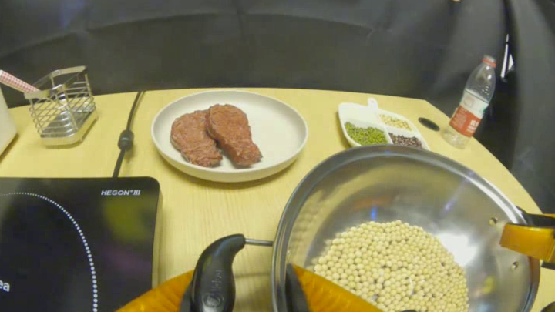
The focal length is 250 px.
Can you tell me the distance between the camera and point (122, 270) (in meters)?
0.114

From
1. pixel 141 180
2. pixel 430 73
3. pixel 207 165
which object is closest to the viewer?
pixel 141 180

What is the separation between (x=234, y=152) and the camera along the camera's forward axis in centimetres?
27.9

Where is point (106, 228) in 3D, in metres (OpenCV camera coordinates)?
(-0.116, 0.058, 0.133)

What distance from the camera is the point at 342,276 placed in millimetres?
179

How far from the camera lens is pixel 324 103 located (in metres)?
0.488

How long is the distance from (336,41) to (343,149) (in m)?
0.331

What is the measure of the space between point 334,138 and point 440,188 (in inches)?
7.56

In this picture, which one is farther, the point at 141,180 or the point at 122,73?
the point at 122,73

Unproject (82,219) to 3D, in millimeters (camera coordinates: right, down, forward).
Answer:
(-139, 53, 132)

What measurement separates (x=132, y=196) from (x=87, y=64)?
438 millimetres

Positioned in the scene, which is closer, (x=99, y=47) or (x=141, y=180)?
(x=141, y=180)

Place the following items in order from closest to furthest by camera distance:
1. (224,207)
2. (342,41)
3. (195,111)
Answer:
(224,207) < (195,111) < (342,41)

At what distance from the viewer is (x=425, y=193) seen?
23.5 cm

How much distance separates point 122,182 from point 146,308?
0.126 metres

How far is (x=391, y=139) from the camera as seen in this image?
379 mm

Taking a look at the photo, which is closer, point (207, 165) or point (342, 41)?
point (207, 165)

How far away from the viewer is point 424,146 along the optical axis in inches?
14.83

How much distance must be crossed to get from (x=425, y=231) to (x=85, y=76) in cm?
52.9

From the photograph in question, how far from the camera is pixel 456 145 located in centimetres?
43.2

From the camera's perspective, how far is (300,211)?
162 mm

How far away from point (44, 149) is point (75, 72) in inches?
6.03

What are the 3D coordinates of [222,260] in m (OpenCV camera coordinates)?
(-0.026, 0.060, 0.111)
